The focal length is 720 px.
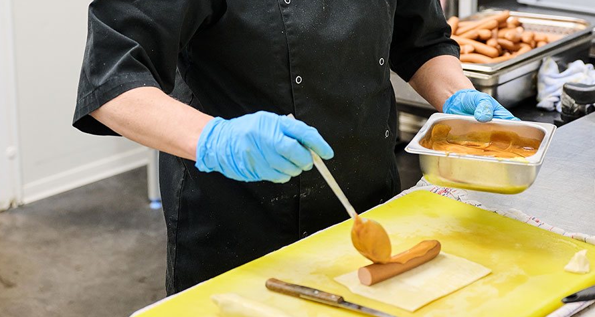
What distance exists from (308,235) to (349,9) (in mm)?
477

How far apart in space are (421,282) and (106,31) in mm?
698

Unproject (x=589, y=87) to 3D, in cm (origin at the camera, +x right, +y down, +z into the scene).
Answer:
(87, -21, 215)

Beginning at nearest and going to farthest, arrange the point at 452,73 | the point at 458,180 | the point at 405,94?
1. the point at 458,180
2. the point at 452,73
3. the point at 405,94

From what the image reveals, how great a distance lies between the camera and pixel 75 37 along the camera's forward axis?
3743 millimetres

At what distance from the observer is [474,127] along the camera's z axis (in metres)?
1.49

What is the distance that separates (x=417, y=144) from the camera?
1.39 metres

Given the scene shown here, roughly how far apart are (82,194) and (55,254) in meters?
0.67

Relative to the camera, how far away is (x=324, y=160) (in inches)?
59.5

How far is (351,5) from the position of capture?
4.81 ft

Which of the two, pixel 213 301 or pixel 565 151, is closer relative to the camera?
pixel 213 301

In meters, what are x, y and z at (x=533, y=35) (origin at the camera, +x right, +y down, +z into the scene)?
(0.84, -0.44, 2.57)

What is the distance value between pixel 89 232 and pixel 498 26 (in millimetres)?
2089

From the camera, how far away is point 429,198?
1.54 metres

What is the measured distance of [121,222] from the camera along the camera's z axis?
3.57m

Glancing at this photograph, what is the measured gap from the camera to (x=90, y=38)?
130 cm

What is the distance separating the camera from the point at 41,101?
145 inches

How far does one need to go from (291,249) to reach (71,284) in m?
1.96

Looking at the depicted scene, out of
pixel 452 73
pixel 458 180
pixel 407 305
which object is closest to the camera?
pixel 407 305

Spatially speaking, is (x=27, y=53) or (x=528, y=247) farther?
(x=27, y=53)

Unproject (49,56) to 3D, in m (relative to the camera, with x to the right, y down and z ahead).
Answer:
(-1.25, -0.52, 3.66)

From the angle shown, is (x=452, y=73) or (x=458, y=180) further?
(x=452, y=73)

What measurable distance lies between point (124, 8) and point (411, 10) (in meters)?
0.71
